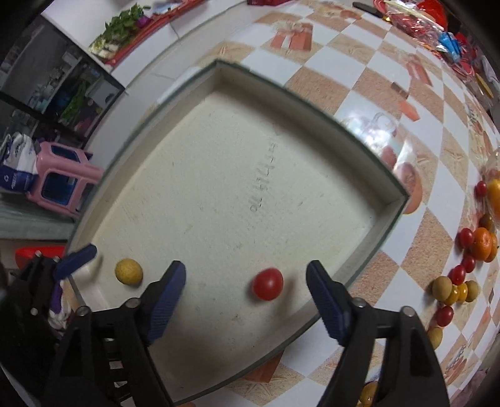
> Down or up in the picture: which way must the tray near column 237, row 180 go to end up at the red tomato near column 268, row 283?
down
> Is the gripper opening of 0.06 m too narrow to fit around the red tomato near column 268, row 283? (yes/no)
no
